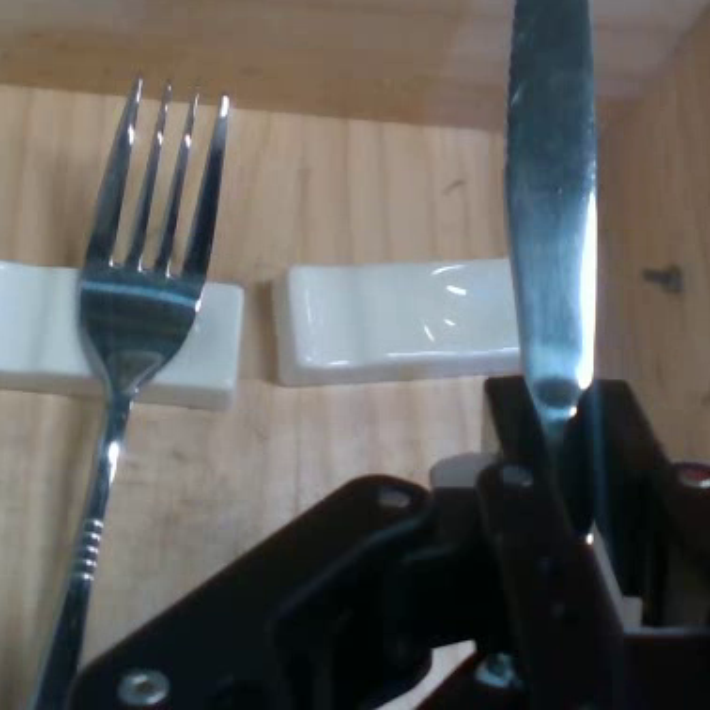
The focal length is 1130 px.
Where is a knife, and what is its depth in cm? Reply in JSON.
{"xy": [551, 76], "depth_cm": 17.9}
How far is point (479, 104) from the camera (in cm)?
35.9
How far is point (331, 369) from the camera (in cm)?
31.8
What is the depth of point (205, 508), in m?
0.307
